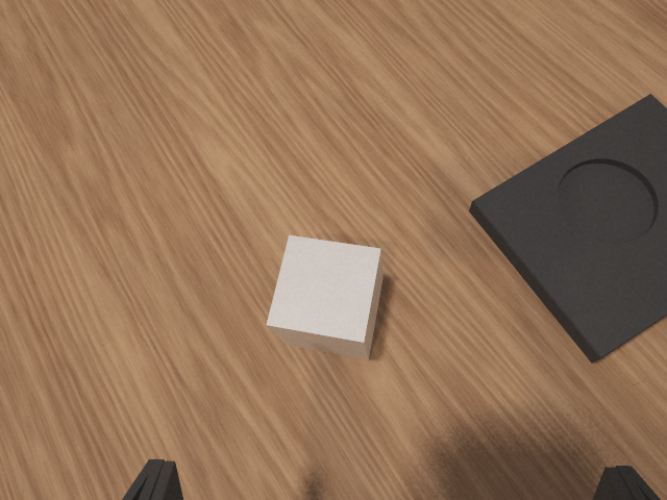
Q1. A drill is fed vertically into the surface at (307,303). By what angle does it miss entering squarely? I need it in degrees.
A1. 0

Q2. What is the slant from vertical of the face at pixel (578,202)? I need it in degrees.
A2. 90

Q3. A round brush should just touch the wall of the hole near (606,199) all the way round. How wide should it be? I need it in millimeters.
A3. 39

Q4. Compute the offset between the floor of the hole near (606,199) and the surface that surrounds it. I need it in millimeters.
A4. 4

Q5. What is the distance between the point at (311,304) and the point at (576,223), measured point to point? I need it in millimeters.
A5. 115

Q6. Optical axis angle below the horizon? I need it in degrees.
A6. 67

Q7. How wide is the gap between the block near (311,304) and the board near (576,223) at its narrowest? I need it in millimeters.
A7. 48

